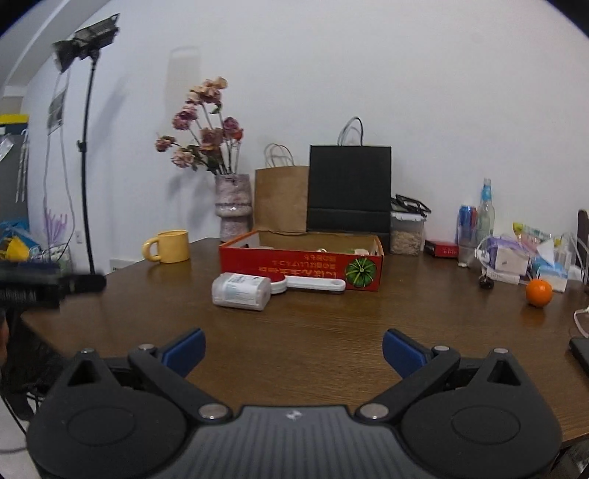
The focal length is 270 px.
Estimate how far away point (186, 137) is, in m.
1.005
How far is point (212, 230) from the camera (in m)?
1.087
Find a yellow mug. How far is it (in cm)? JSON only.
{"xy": [168, 246], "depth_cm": 68.2}
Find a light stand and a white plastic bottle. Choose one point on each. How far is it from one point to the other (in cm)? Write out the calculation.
Light stand: at (84, 164), depth ≈ 80.3 cm
White plastic bottle: at (241, 291), depth ≈ 41.6 cm
Offset in the image plane ≈ 88.6 cm
Depth offset = 80.3 − 41.6 = 38.7 cm
Total distance = √(offset in the image plane² + depth offset²) = √(88.6² + 38.7²) = 96.7 cm
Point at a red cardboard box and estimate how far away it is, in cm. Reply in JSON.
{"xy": [300, 267], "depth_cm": 52.1}
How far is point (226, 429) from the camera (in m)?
0.049
